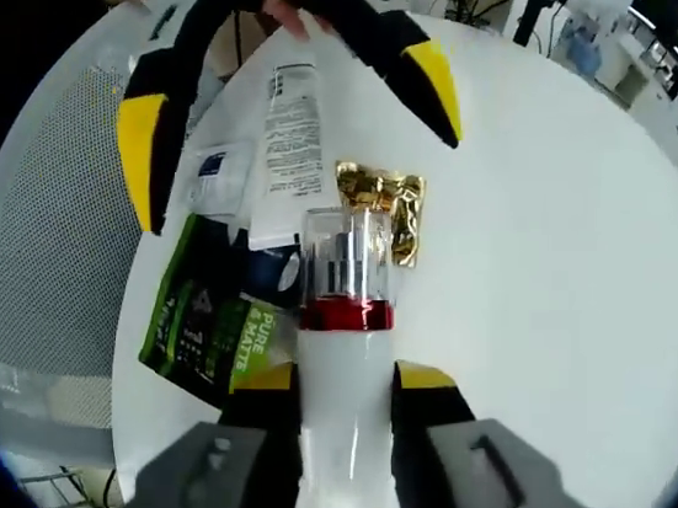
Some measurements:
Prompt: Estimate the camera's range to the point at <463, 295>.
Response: About 14.2 centimeters.

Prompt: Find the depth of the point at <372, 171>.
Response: About 17.0 centimeters.

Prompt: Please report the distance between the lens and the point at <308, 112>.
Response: About 16.2 centimeters.

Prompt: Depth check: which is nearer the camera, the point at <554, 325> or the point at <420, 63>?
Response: The point at <420, 63>.

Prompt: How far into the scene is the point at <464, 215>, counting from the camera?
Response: About 15.7 centimeters.

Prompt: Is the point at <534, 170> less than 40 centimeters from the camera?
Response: Yep.

